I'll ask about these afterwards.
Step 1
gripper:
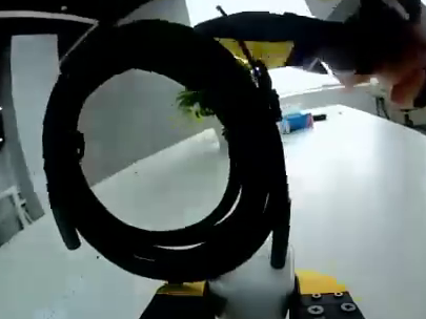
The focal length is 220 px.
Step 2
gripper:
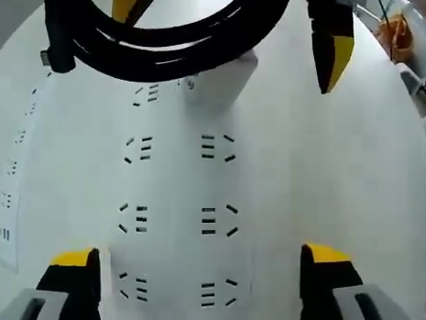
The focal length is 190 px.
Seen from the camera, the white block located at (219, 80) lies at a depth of 10.1 cm.
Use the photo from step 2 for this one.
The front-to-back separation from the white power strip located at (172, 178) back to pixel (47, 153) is 3.3 cm.
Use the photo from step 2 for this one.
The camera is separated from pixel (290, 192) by 14.4 cm.
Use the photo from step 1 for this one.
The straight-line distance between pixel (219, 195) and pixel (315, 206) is 17.2 cm.
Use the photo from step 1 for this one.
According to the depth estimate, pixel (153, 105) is 230.3 cm from the camera.
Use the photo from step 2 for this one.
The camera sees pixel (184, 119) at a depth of 12.8 cm.
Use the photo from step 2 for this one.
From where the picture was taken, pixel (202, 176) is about 11.8 cm away.
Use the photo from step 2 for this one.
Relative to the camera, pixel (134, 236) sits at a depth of 10.7 cm.
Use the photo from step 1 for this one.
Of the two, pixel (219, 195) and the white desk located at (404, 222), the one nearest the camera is the white desk located at (404, 222).
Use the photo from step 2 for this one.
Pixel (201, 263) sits 10.2 cm from the camera.
